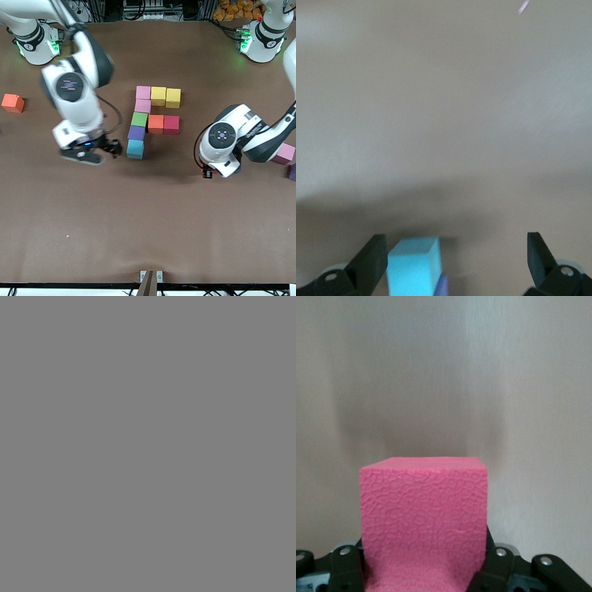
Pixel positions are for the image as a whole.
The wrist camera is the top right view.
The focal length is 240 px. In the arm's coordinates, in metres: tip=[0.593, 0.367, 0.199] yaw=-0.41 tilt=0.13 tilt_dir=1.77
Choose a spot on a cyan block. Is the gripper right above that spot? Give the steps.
Cyan block: pixel (415, 265)
Where the gripper would land: (475, 186)
Gap right in the image ≈ -0.076 m
Gap up in the image ≈ -0.091 m
Image right, in the arm's axes = (cos(yaw), sin(yaw)) = (cos(-0.41), sin(-0.41)) = (0.917, -0.399)
Image up, in the arm's axes = (-sin(yaw), cos(yaw)) = (0.399, 0.917)
Move = gap right × image right + gap up × image up = -0.076 × (0.917, -0.399) + (-0.091) × (0.399, 0.917) = (-0.106, -0.053) m
Goal = tip + move = (0.593, 0.367) + (-0.106, -0.053) = (0.487, 0.314) m
Distance to move = √((-0.106)² + (-0.053)²) = 0.119 m
Lined up (within 0.02 m)? 0.119 ≥ 0.02, so no
